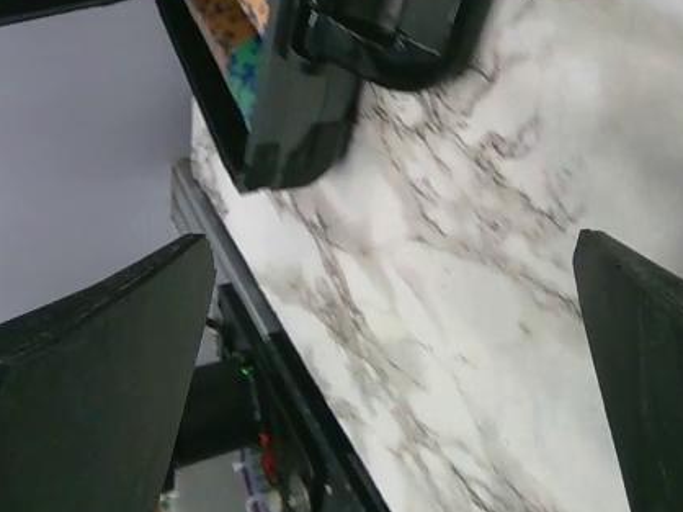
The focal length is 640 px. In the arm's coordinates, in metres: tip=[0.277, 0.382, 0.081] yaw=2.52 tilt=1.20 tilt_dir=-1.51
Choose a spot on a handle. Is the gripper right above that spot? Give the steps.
Handle: pixel (432, 67)
Where the gripper would land: (592, 223)
Offset right in the image ≈ -0.055 m
Offset up in the image ≈ 0.048 m
Image right, in the arm's axes = (cos(yaw), sin(yaw)) = (cos(2.52), sin(2.52)) = (-0.813, 0.582)
Image up, in the arm's axes = (-sin(yaw), cos(yaw)) = (-0.582, -0.813)
Move = offset right × image right + offset up × image up = -0.055 × (-0.813, 0.582) + 0.048 × (-0.582, -0.813) = (0.017, -0.071) m
Target = tip + move = (0.277, 0.382) + (0.017, -0.071) = (0.294, 0.311) m
Distance to move = √(0.017² + (-0.071)²) = 0.073 m
Lined up (within 0.02 m)? 0.073 ≥ 0.02, so no
